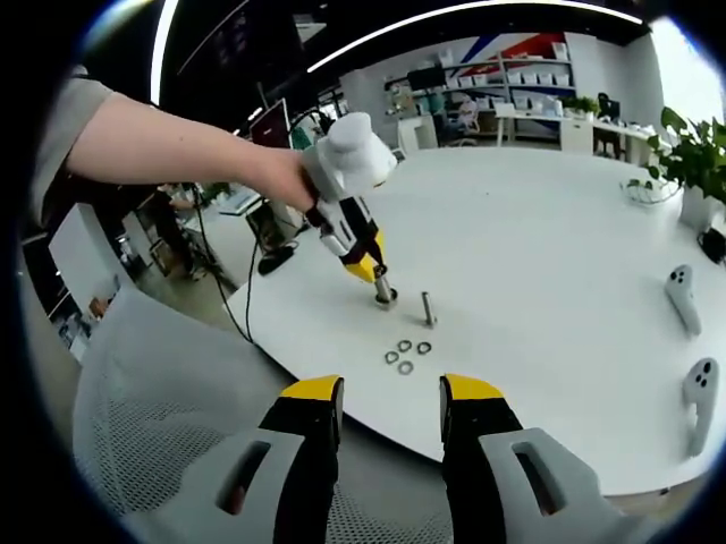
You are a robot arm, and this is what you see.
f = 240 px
viewer distance to the spot at (408,134) (cm): 334.2
measured depth of the stud at (385,291) (cm): 35.1
depth reading for the spot at (533,347) (cm): 23.9
